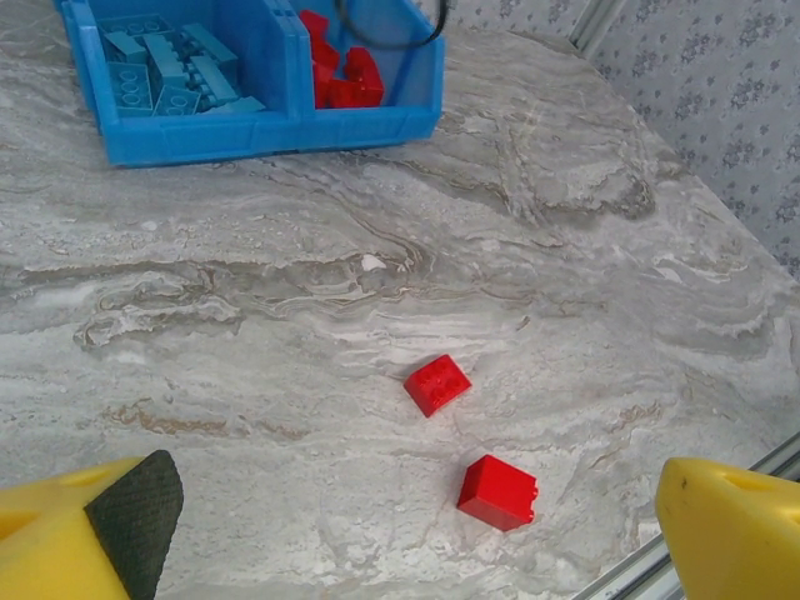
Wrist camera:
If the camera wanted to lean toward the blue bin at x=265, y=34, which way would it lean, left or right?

Left

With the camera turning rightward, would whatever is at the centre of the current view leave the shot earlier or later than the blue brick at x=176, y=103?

Later

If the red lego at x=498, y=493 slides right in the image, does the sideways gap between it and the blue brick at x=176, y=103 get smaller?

No

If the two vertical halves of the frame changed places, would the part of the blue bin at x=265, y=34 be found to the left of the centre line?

No

